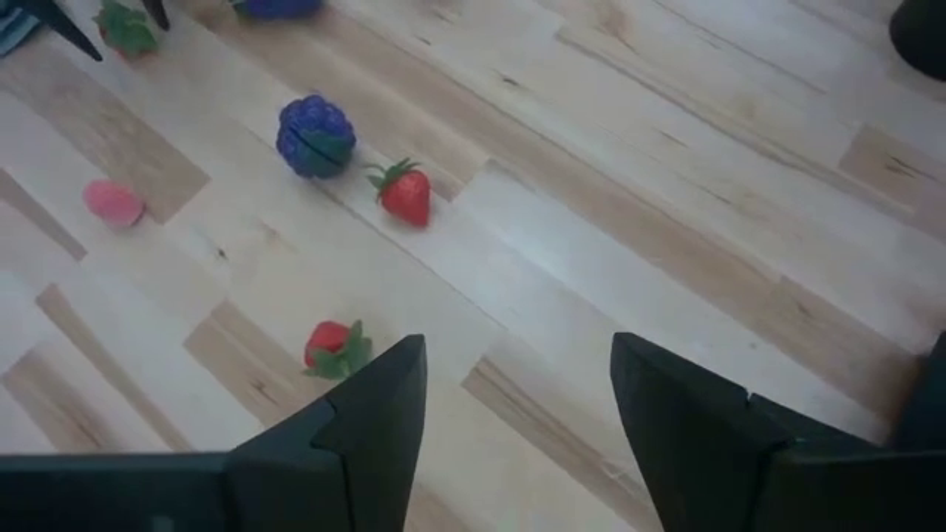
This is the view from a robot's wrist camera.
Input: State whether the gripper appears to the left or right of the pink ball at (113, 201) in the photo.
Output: right
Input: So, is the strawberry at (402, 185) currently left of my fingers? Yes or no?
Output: yes
